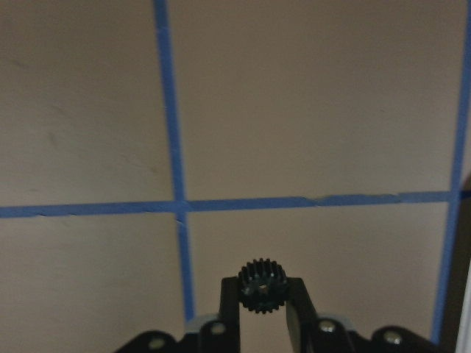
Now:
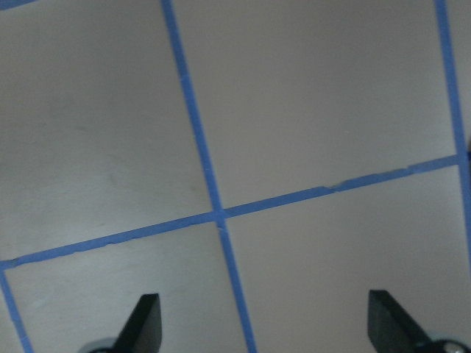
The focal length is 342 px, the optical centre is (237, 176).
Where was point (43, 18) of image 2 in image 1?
out of view
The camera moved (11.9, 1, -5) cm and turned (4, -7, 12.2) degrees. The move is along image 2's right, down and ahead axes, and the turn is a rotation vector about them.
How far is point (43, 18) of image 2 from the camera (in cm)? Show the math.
In image 1: out of view, so can't triangulate
Depth ≈ 31.1 cm
